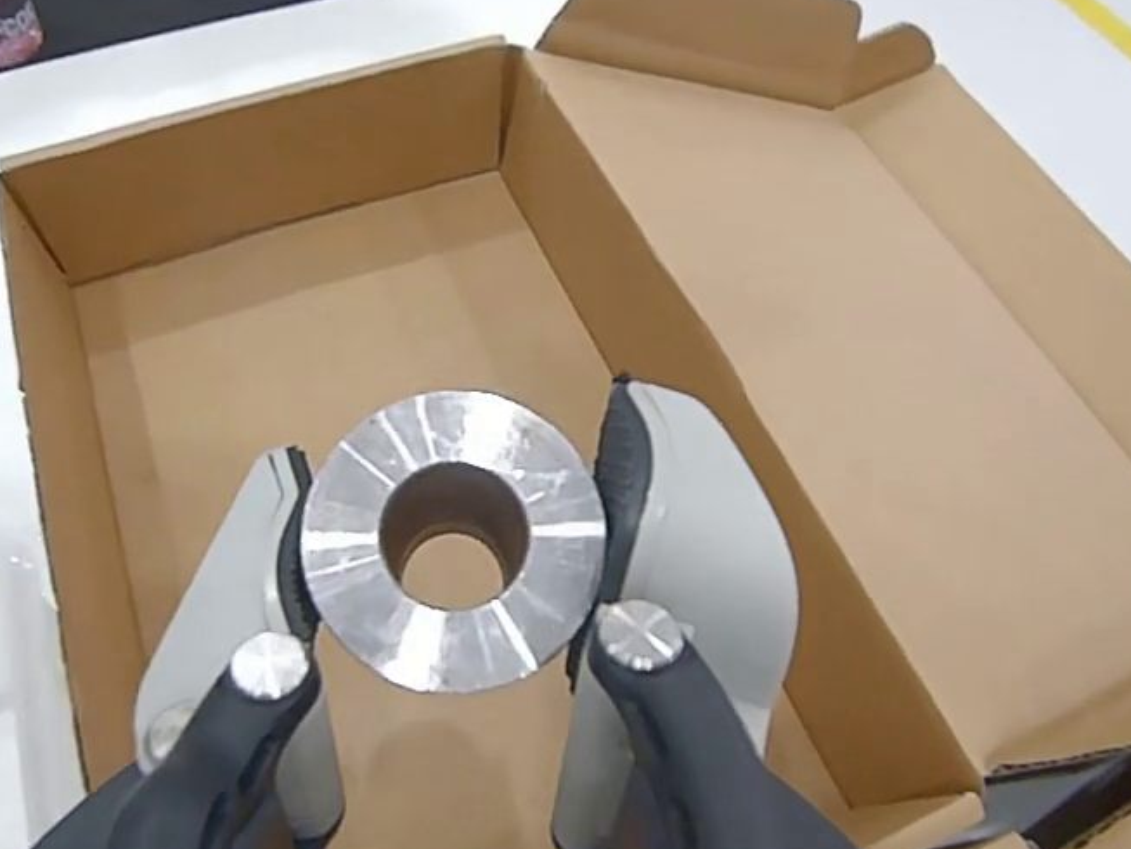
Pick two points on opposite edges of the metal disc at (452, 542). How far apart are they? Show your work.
Actual span ≈ 4.1 cm
Endpoints: (445, 690), (460, 390)
Span in pixels = sqrt((460 - 445)^2 + (690 - 390)^2) = 300 px
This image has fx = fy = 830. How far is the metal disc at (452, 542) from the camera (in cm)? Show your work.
Depth = focal length * actual span / span in pixels = 830 * 4.1 / 300 = 11.3 cm
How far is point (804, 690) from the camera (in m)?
0.27
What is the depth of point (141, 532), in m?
0.31
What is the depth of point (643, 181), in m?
0.31
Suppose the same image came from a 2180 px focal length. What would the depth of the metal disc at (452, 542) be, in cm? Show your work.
Depth = focal length * actual span / span in pixels = 2180 * 4.1 / 300 = 29.8 cm
